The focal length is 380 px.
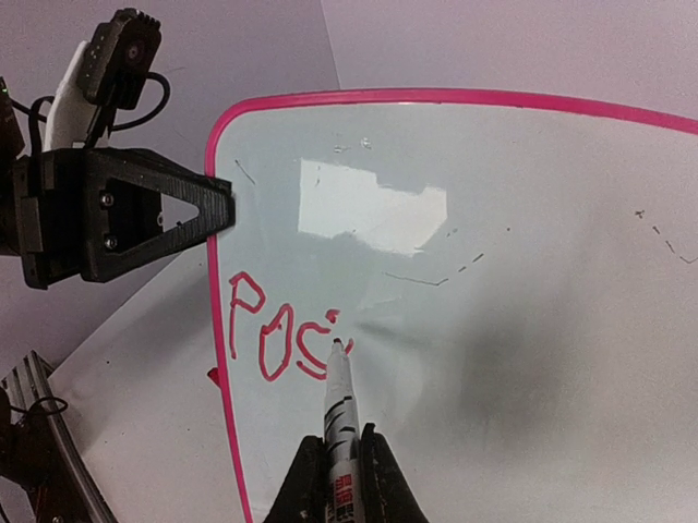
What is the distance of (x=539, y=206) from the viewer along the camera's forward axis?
0.411 feet

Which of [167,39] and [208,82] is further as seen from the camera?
[208,82]

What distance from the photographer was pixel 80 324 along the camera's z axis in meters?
0.479

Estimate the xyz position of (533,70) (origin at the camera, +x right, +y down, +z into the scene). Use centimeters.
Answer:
(28.7, -28.5, 46.0)

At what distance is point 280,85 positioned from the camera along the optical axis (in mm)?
631

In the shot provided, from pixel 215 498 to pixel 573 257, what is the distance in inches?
13.41

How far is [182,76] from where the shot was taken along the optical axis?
0.487 m

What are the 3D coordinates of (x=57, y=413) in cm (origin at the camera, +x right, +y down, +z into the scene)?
(-36.7, 19.7, 36.3)

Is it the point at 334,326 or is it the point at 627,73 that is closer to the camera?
the point at 334,326

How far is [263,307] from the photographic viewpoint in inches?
6.86

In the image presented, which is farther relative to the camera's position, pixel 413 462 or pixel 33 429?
pixel 33 429

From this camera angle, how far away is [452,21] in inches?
19.24

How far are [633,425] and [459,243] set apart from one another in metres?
0.121

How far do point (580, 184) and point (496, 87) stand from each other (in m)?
0.500

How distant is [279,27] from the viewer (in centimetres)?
57.5

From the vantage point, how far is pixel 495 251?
5.29 inches

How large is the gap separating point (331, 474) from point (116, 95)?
0.202 metres

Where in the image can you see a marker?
(338,398)
